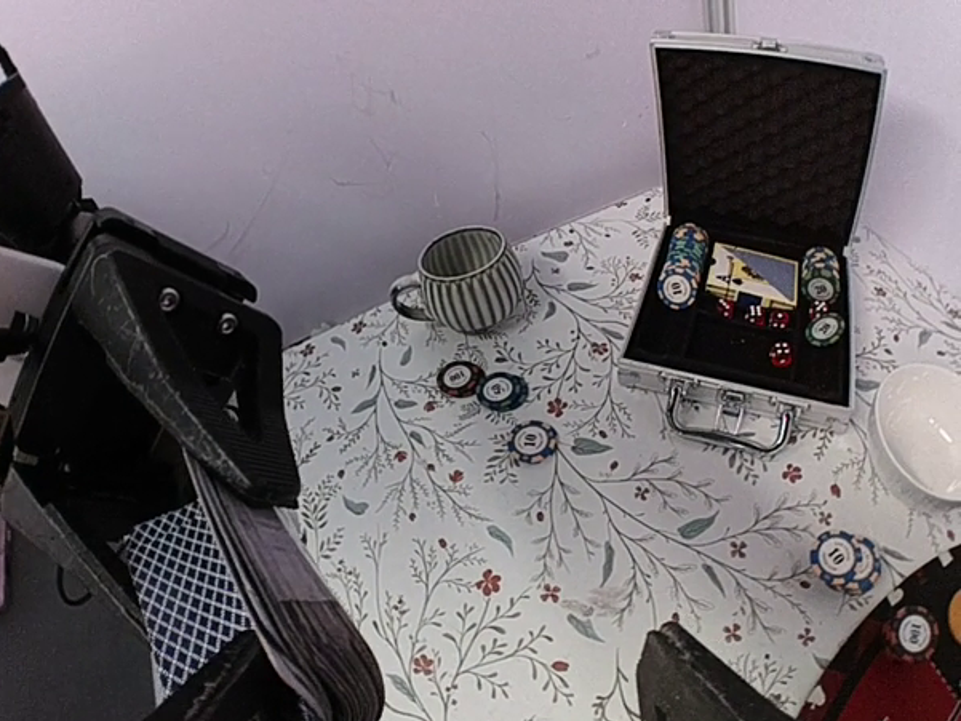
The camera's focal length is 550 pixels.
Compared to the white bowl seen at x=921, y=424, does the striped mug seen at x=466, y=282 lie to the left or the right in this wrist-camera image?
left
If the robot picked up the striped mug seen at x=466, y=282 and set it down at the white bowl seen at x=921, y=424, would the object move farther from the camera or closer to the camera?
closer
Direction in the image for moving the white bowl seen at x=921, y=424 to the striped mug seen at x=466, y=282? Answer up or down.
up
